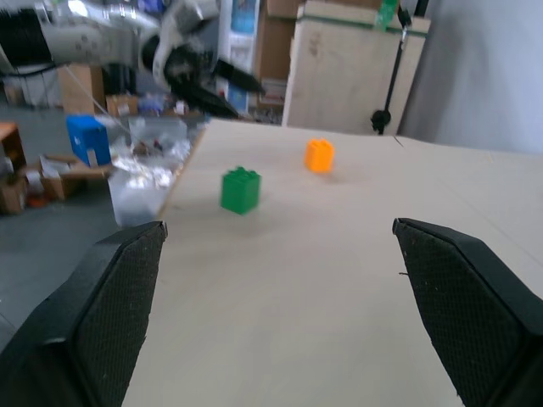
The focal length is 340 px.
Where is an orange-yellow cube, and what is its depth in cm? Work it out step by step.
Position in the image: (319, 153)
Endpoints: (317, 172), (321, 139)
Span in the image = sqrt((321 - 317)^2 + (172 - 139)^2) = 33 px
Physical span: about 5.0 cm
Depth = focal length * physical span / span in the image = 340 * 5.0 / 33 = 51.5 cm
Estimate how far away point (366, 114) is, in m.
1.014
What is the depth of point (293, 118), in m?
1.022
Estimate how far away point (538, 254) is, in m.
0.355
